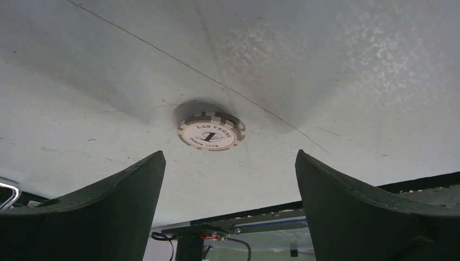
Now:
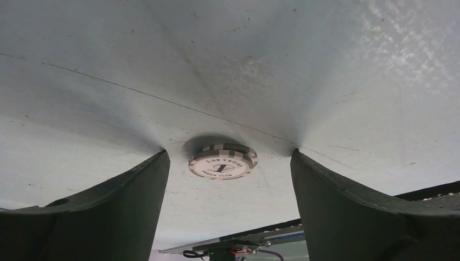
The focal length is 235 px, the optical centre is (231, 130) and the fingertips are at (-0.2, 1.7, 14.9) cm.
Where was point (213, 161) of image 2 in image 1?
[204, 127]
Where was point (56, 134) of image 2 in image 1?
[43, 79]
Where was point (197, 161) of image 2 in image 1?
[188, 125]
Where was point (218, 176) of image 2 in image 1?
[204, 146]
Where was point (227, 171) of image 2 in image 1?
[214, 140]
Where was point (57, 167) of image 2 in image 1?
[35, 120]
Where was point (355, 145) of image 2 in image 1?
[338, 129]
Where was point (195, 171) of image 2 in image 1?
[183, 137]
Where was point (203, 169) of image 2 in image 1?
[191, 136]
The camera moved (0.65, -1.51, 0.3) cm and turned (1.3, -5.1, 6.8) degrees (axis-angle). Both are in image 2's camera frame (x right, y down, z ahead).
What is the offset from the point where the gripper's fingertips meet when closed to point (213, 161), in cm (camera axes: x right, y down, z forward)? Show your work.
Match in image 1: (204, 127)
Lens distortion: small
With the camera's turn undone = (204, 127) rotated by (-1.3, 5.1, -6.8) degrees = (225, 134)
Disparity in y = 134 - 161 = -27 px
Pixels from centre = 134 - 130 = 4 px
Depth = (focal length * move down - pixels from centre * move ahead) / disparity = (235 * (-1.51) - 4 * 0.3) / (-27) = (-354.85 - 1.2) / (-27) = -356.05 / (-27) = 13.2 cm
Right of the camera = (x - centre x) * depth / focal length = (213 - 231) * 13.2 / 235 = -1.0 cm
Down from the camera = (y - centre y) * depth / focal length = (161 - 130) * 13.2 / 235 = 1.7 cm
Offset = (right, down, depth) - fingertips = (-1.0, 1.7, 13.2) - (-0.2, 1.7, 14.9) = (-0.8, 0.0, -1.7) cm
Between the fingers? maybe
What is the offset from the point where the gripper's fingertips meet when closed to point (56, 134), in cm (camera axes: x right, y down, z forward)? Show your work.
Match in image 1: (43, 79)
Lens distortion: small
With the camera's turn undone = (43, 79) rotated by (-1.3, 5.1, -6.8) degrees = (72, 107)
Disparity in y = 107 - 134 = -27 px
Pixels from centre = 107 - 130 = -23 px
Depth = (focal length * move down - pixels from centre * move ahead) / disparity = (235 * (-1.51) - (-23) * 0.3) / (-27) = (-354.85 - (-6.9)) / (-27) = -347.95 / (-27) = 12.9 cm
Right of the camera: about -9.8 cm
Down from the camera: about 0.2 cm
Offset = (right, down, depth) - fingertips = (-9.8, 0.2, 12.9) - (-0.2, 1.7, 14.9) = (-9.6, -1.5, -2.0) cm
Between the fingers? no
